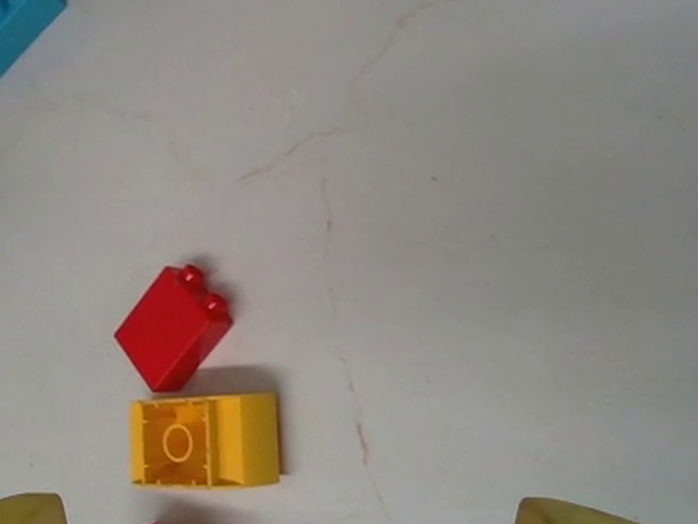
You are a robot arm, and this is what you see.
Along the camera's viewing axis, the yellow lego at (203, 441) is 9.7 in out.
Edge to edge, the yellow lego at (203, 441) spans 1.2 in.
